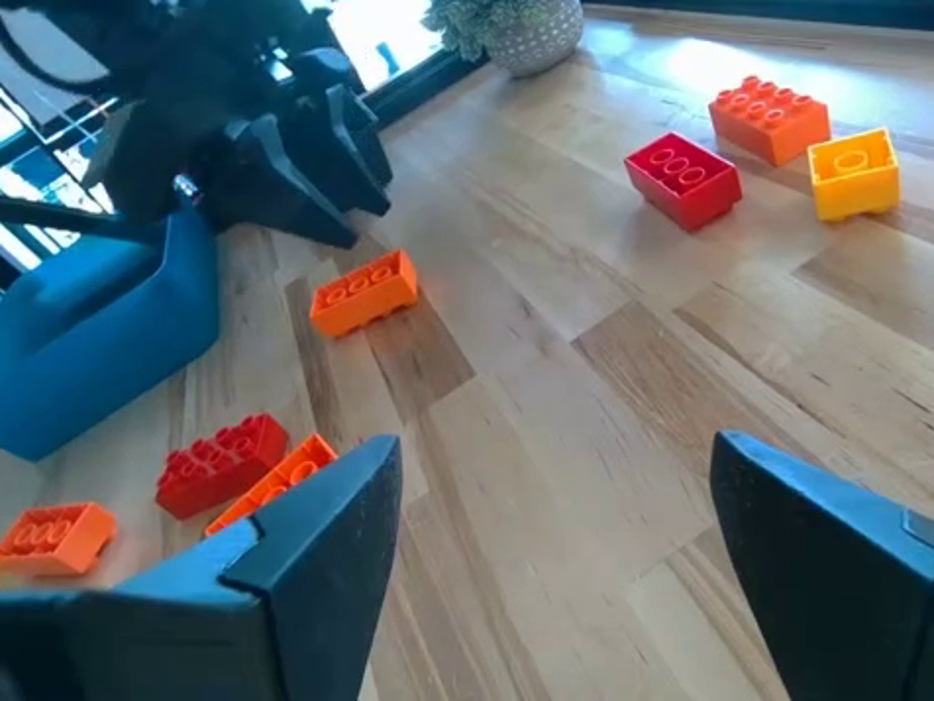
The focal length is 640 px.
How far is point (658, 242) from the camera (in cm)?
32.8
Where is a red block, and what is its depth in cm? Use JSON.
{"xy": [683, 177], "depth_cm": 32.4}
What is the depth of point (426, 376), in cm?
33.0
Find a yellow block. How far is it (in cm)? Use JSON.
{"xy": [854, 169], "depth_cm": 26.9}
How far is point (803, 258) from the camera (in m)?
0.275
